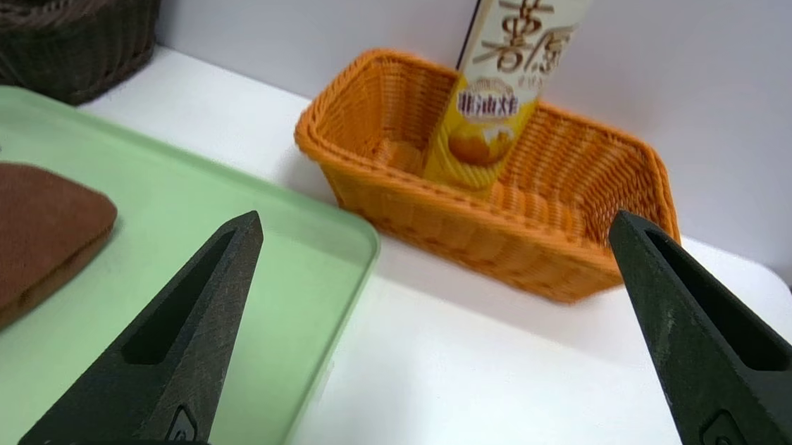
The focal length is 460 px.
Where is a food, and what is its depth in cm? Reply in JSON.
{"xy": [527, 17], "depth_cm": 27.3}
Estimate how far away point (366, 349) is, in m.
0.32
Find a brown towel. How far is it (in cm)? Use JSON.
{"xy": [26, 222], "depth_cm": 26.8}
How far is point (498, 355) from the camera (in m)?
0.34
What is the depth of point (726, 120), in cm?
40.2
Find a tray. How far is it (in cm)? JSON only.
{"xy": [176, 193], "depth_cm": 37.3}
